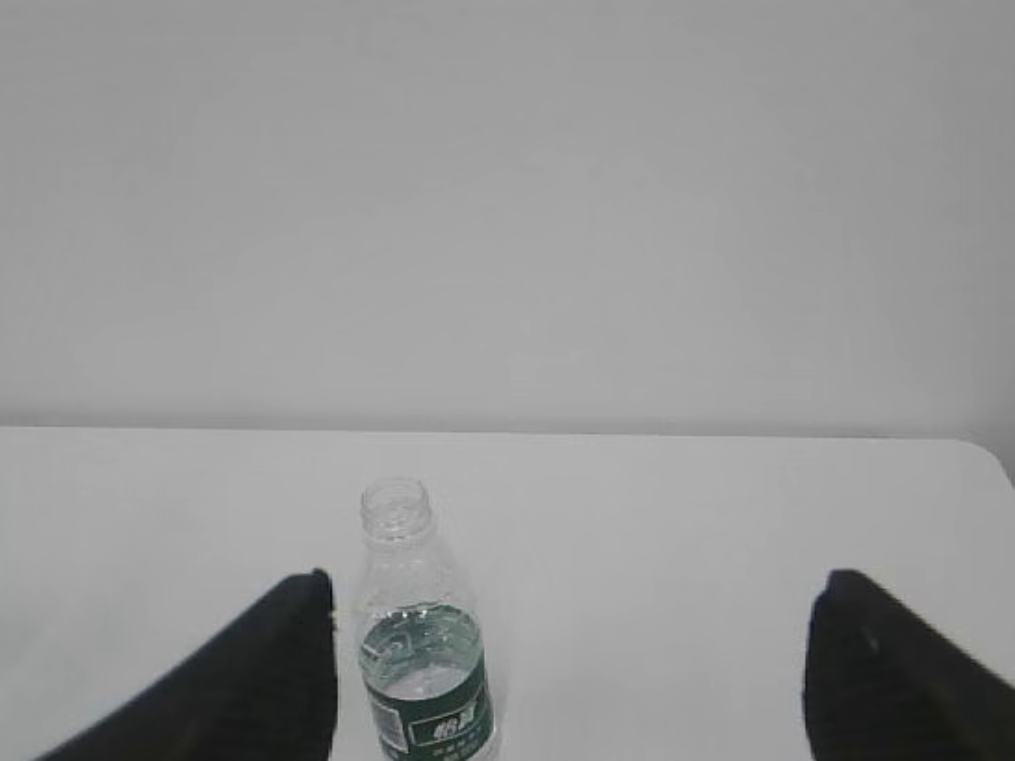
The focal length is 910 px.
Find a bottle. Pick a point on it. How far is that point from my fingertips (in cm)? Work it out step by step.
Where the fingertips would meet: pixel (565, 603), depth ≈ 12.1 cm
Bottle: pixel (418, 639), depth ≈ 41.0 cm
Forward = object depth − fingertip depth = 41.0 − 12.1 = 28.9 cm
Right of the fingertips ≈ -6.9 cm
Down from the fingertips ≈ 7.7 cm
Straight-line distance = √(forward² + right² + down²) = √(28.9² + (-6.9)² + 7.7²) = 30.7 cm
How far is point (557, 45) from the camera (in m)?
0.567
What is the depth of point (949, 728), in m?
0.081
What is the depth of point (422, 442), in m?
0.721
